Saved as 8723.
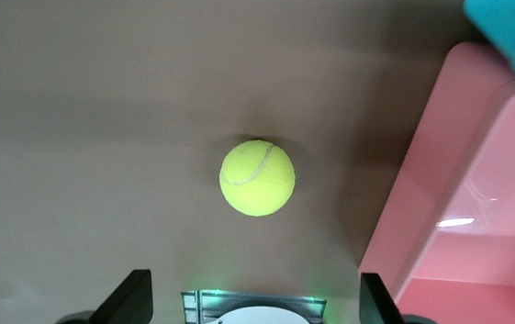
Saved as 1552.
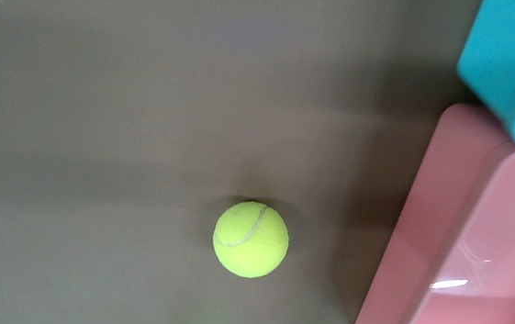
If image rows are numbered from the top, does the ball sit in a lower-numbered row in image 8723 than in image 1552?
Yes
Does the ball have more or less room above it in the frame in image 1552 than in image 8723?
More
